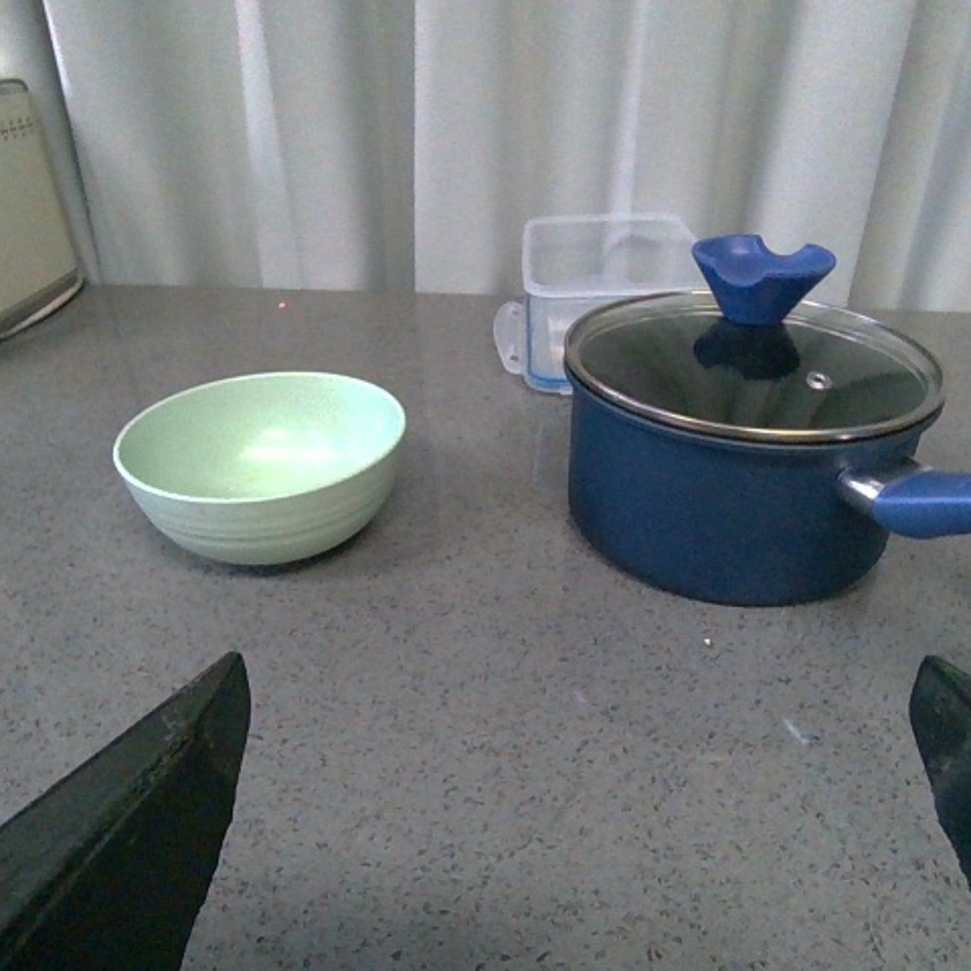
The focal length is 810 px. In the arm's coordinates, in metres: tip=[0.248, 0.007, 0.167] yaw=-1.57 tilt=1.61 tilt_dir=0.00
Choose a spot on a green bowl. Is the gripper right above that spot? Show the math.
Green bowl: at (257, 470)
Spot straight below the gripper: below the image
Offset right in the image ≈ -0.141 m
Offset up in the image ≈ 0.311 m
Image right, in the arm's axes = (cos(yaw), sin(yaw)) = (cos(-1.57), sin(-1.57)) = (0.001, -1.000)
Image up, in the arm's axes = (-sin(yaw), cos(yaw)) = (1.000, 0.001)
Move = offset right × image right + offset up × image up = -0.141 × (0.001, -1.000) + 0.311 × (1.000, 0.001) = (0.311, 0.141) m
Goal = tip + move = (0.248, 0.007) + (0.311, 0.141) = (0.559, 0.148) m
Distance to move = √(0.311² + 0.141²) = 0.341 m
Lined up (within 0.02 m)? 0.341 ≥ 0.02, so no
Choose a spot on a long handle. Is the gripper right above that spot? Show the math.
Long handle: at (923, 504)
Spot straight below the gripper: below the image
Offset right in the image ≈ 0.141 m
Offset up in the image ≈ 0.174 m
Image right, in the arm's axes = (cos(yaw), sin(yaw)) = (cos(-1.57), sin(-1.57)) = (0.001, -1.000)
Image up, in the arm's axes = (-sin(yaw), cos(yaw)) = (1.000, 0.001)
Move = offset right × image right + offset up × image up = 0.141 × (0.001, -1.000) + 0.174 × (1.000, 0.001) = (0.174, -0.141) m
Goal = tip + move = (0.248, 0.007) + (0.174, -0.141) = (0.422, -0.134) m
Distance to move = √(0.174² + (-0.141)²) = 0.224 m
Lined up (within 0.02 m)? 0.224 ≥ 0.02, so no
